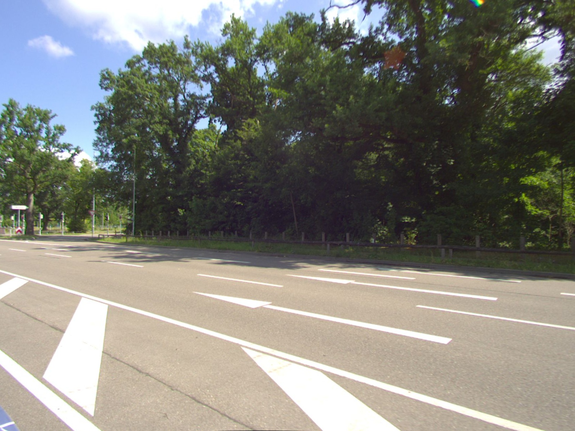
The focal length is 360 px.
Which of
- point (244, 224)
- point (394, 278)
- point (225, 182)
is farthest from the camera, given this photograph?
point (225, 182)

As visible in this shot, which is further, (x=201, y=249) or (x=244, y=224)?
(x=244, y=224)

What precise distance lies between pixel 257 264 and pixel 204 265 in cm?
193

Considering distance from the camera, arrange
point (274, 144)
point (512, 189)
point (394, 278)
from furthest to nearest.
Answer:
point (274, 144) > point (512, 189) > point (394, 278)

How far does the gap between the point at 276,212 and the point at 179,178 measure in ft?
41.5

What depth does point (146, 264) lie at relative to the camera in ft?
41.7

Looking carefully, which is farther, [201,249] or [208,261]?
[201,249]

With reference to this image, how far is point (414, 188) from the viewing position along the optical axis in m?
23.5

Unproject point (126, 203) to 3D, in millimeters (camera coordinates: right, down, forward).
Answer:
(-20461, -1526, 44256)

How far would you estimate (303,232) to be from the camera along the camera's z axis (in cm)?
2566

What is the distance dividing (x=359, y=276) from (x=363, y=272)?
3.59 ft

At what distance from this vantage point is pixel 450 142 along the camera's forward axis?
22242 mm

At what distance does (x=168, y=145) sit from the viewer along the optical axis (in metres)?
39.1

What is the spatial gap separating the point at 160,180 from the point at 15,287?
32.8m

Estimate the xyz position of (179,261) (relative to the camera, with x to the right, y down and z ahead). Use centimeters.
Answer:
(-427, 177, 1383)

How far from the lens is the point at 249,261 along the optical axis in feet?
47.4

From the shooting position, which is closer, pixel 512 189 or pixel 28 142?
pixel 512 189

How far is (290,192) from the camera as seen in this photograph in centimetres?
2454

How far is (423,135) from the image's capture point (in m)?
21.4

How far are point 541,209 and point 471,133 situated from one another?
7.37m

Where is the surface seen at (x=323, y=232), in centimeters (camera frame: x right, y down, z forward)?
(234, 110, 2389)

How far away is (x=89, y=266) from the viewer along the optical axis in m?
12.3

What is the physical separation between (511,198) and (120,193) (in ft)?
119
